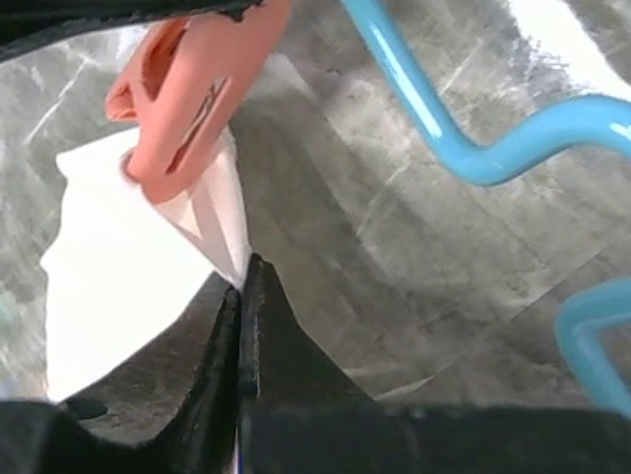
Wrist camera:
Which has the larger distance to the camera, point column 102, row 222 or point column 281, row 160?
When point column 102, row 222 and point column 281, row 160 are compared by camera distance, the farther is point column 102, row 222.
Which has the larger distance to the camera, point column 347, row 335 or point column 619, row 28?
When point column 347, row 335 and point column 619, row 28 are compared by camera distance, the farther is point column 347, row 335.
What's the z-distance of point column 234, row 44 from the camera? A rough figure will do.
The camera sees point column 234, row 44 at a depth of 111 millimeters.
Tell me the distance from the viewpoint to point column 242, row 313. A rough figure will do.
The distance between the camera and point column 242, row 313 comes out to 114 millimeters.
Between point column 281, row 160 and point column 610, row 164, how far is it? A rough figure will do.
The estimated distance from point column 281, row 160 to point column 610, row 164 is 71 millimeters.
Find the distance between point column 610, row 164 and the camera. A rough figure will do.
The distance between the camera and point column 610, row 164 comes out to 111 millimeters.
Give the 3D distance separating point column 102, row 222 and point column 619, row 28. A rough figure will do.
Measured in 3D, the distance from point column 102, row 222 to point column 619, row 28 is 143 millimeters.
